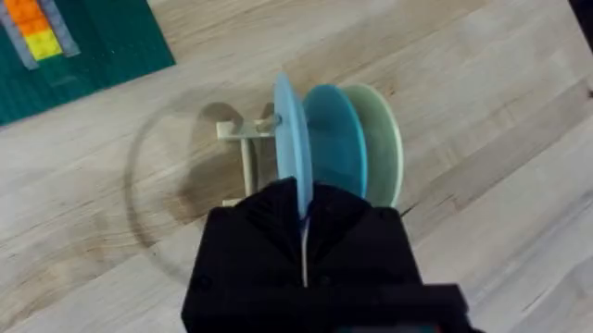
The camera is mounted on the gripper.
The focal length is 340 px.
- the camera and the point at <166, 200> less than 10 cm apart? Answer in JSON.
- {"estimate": false}
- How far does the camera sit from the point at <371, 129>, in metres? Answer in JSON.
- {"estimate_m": 0.238}
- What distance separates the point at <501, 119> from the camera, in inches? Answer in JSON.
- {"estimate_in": 15.1}
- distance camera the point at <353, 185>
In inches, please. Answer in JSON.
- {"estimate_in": 8.8}
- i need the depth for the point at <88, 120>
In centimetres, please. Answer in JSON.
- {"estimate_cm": 27.8}
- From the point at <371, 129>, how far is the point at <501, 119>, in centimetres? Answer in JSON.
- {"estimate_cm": 23.2}
